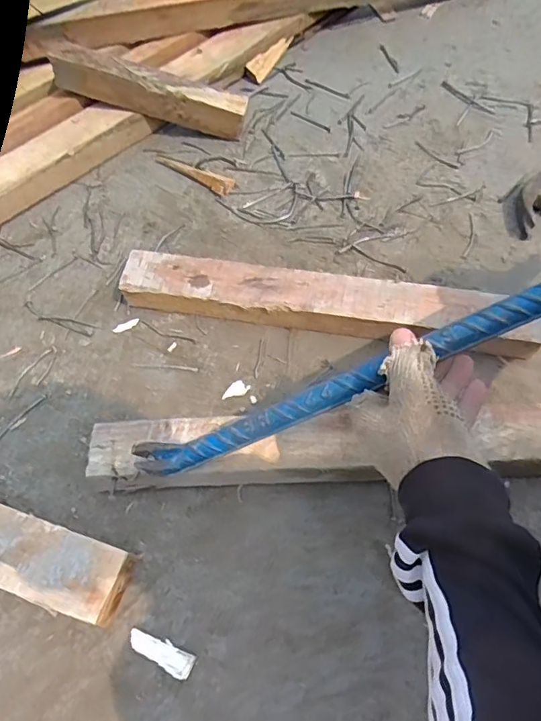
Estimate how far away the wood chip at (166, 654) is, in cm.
45.5
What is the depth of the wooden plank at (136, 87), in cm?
72.1
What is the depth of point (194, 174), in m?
0.725
